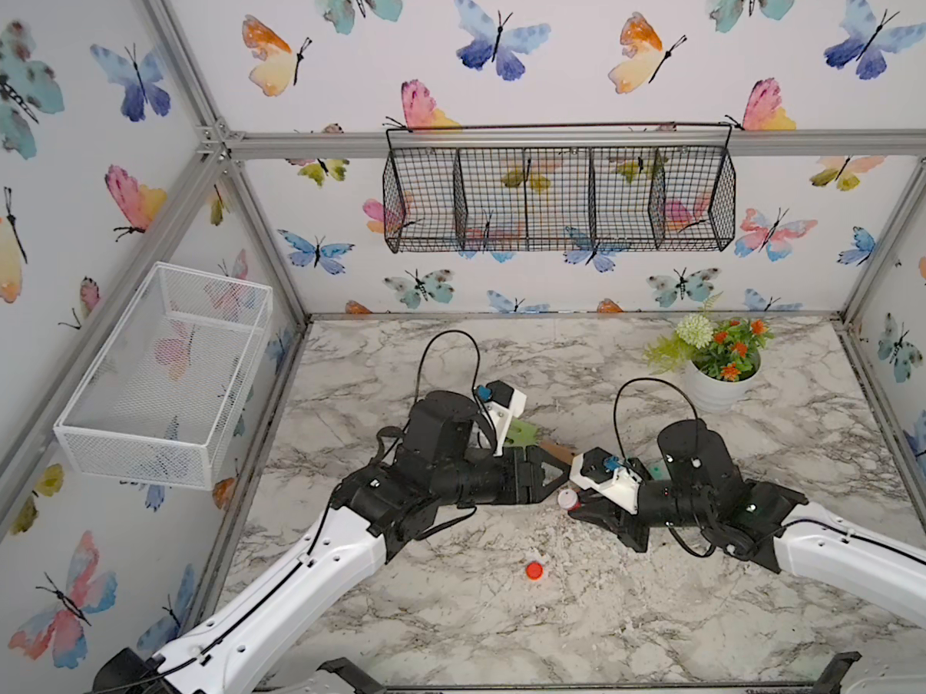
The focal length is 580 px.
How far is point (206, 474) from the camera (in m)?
0.661
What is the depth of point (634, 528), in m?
0.692
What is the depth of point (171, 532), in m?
0.723
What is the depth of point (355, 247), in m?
1.145
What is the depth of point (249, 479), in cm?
104.7
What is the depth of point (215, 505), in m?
0.986
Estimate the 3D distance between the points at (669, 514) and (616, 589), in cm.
26.4
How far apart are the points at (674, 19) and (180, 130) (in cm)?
76.9
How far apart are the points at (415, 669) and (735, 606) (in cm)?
46.9
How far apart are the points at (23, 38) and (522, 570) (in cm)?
90.0
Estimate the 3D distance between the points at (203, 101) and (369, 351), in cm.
50.5
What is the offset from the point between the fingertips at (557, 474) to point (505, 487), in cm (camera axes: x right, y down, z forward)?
-6.1, 0.1, -8.3
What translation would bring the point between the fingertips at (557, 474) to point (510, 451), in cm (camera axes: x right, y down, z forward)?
-5.6, -4.1, -8.7
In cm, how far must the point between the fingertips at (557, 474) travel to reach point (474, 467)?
13.9
